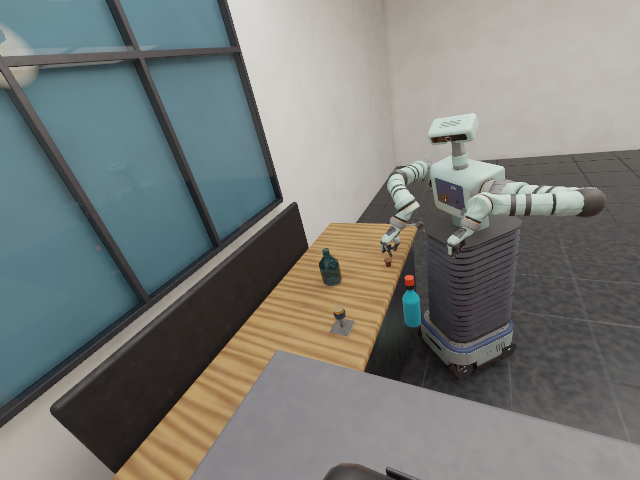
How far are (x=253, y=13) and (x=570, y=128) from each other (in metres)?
4.50

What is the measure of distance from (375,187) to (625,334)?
3175 mm

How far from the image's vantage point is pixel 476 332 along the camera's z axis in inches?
66.03

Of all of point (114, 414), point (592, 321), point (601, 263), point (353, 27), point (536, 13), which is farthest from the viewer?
point (536, 13)

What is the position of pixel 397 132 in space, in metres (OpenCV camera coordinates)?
(1.343, -1.863, 5.201)

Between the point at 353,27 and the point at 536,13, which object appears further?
the point at 536,13

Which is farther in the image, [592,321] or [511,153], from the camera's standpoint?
[511,153]

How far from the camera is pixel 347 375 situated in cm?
89.7

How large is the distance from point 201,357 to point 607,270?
2868 mm

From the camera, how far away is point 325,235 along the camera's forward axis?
2.10 meters

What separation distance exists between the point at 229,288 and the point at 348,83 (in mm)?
2963

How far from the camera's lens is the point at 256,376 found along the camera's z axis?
3.883ft

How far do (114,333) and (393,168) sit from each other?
16.110 feet

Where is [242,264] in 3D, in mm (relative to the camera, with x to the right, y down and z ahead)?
(-388, 123, 1503)

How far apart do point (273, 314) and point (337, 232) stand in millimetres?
828

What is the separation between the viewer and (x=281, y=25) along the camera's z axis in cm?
229.8

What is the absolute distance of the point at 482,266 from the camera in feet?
4.85

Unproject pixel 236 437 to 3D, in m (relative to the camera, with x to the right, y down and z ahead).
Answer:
(-0.224, 0.529, 0.804)

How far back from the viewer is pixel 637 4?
3.39 meters

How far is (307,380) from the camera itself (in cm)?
91.1

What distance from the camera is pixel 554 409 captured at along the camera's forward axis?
5.022ft

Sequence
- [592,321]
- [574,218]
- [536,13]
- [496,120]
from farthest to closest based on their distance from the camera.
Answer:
[496,120] → [536,13] → [574,218] → [592,321]

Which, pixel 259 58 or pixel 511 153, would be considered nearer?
pixel 259 58
